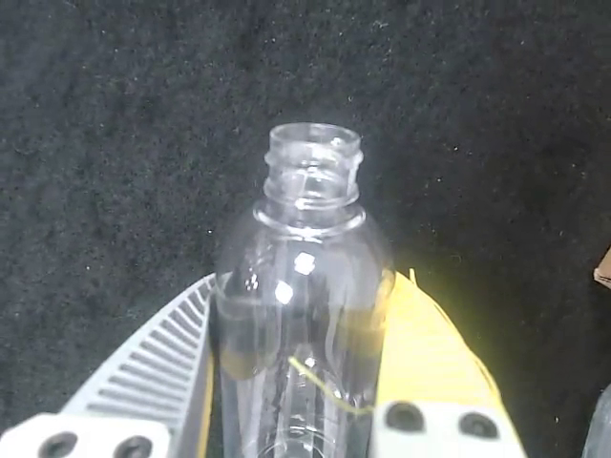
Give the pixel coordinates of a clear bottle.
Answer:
(304, 277)

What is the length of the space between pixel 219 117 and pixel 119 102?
0.035m

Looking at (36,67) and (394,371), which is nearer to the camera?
(394,371)

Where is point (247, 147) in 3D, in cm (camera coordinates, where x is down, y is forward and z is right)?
(-2.7, 15.5, -1.7)

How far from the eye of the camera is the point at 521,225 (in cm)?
16.0

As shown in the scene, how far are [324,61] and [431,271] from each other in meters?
0.085

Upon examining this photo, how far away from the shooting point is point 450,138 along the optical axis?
156mm

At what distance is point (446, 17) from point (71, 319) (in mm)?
172

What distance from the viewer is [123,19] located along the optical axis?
150mm

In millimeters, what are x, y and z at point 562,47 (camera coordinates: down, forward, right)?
(-62, 154, 95)

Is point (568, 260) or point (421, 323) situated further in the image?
point (568, 260)

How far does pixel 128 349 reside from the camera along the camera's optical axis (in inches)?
3.69

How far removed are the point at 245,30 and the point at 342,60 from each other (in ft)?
0.115

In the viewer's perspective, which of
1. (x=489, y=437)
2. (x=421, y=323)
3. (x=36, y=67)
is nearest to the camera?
(x=489, y=437)

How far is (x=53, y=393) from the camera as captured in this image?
6.40 inches

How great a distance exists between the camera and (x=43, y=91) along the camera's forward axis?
151mm

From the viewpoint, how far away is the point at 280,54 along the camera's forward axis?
0.499 feet

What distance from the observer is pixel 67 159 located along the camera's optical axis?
15.4 centimetres
